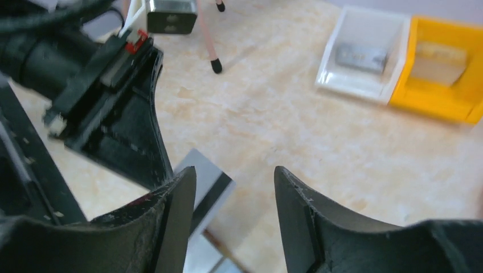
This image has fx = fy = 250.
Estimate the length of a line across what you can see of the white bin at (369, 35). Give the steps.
Physical span: about 12.0 cm
Edge pixels: (328, 41), (405, 61)
Span in the image = sqrt((405 - 328)^2 + (61 - 41)^2) = 80 px
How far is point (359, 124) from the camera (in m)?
0.405
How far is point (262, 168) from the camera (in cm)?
36.7
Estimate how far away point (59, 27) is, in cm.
17.1
